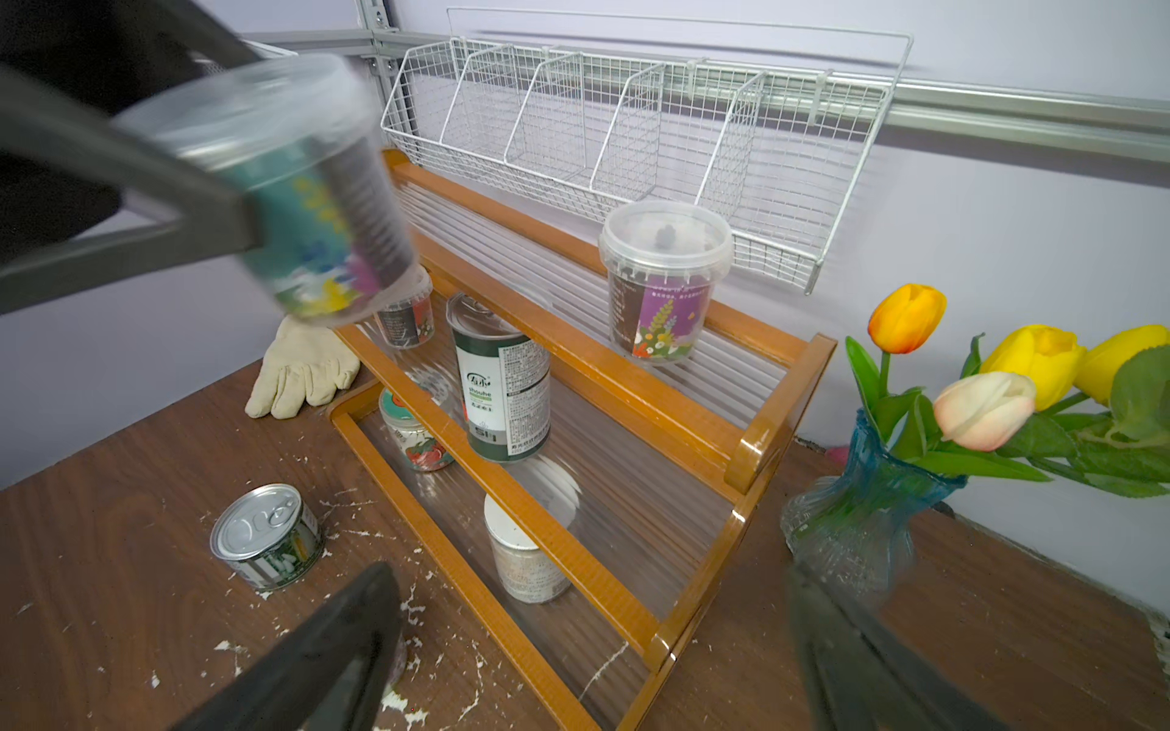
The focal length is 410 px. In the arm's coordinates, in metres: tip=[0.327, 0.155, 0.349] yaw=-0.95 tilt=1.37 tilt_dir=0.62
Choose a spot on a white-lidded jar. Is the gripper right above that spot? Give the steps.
White-lidded jar: pixel (664, 245)
Spot straight below the gripper: below the picture
Gap right in the picture ≈ 0.035 m
Gap up in the picture ≈ 0.145 m
Picture right, in the arm's axes = (cos(yaw), sin(yaw)) = (cos(-0.95), sin(-0.95)) = (0.582, -0.813)
Picture up, in the arm's axes = (-sin(yaw), cos(yaw)) = (0.813, 0.582)
Move = gap right · picture right + gap up · picture up = 0.035 · (0.582, -0.813) + 0.145 · (0.813, 0.582) = (0.138, 0.056) m
Target = tip + move = (0.327, 0.155) + (0.138, 0.056) = (0.465, 0.211) m
Distance to move = √(0.138² + 0.056²) = 0.149 m
Lined up (within 0.02 m)? 0.149 ≥ 0.02, so no
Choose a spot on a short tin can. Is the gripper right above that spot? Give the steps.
Short tin can: pixel (265, 534)
Spot straight below the gripper: below the picture
Gap right in the picture ≈ -0.304 m
Gap up in the picture ≈ 0.162 m
Picture right, in the arm's axes = (cos(yaw), sin(yaw)) = (cos(-0.95), sin(-0.95)) = (0.582, -0.813)
Picture up, in the arm's axes = (-sin(yaw), cos(yaw)) = (0.813, 0.582)
Move = gap right · picture right + gap up · picture up = -0.304 · (0.582, -0.813) + 0.162 · (0.813, 0.582) = (-0.045, 0.341) m
Target = tip + move = (0.327, 0.155) + (-0.045, 0.341) = (0.282, 0.496) m
Distance to move = √((-0.045)² + 0.341²) = 0.344 m
Lined up (within 0.02 m)? 0.344 ≥ 0.02, so no
